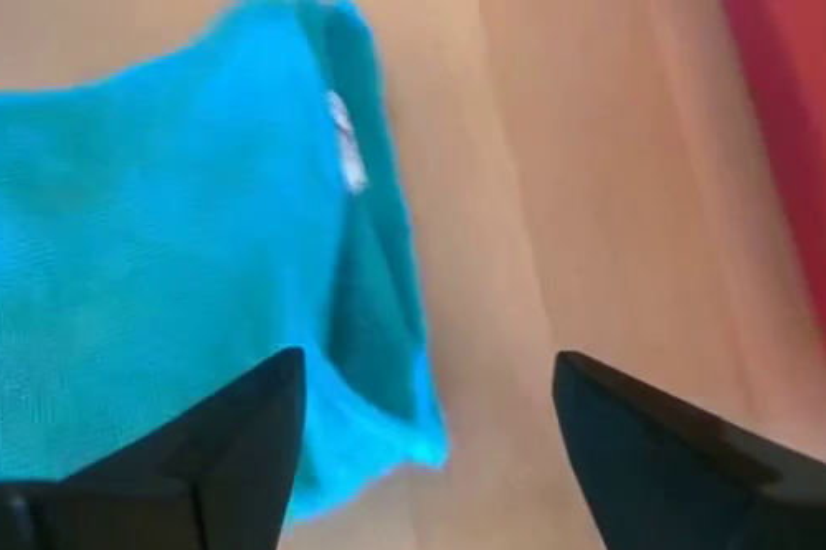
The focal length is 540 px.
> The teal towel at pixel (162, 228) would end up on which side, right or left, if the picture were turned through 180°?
Right
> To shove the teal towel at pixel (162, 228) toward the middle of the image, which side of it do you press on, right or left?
Left
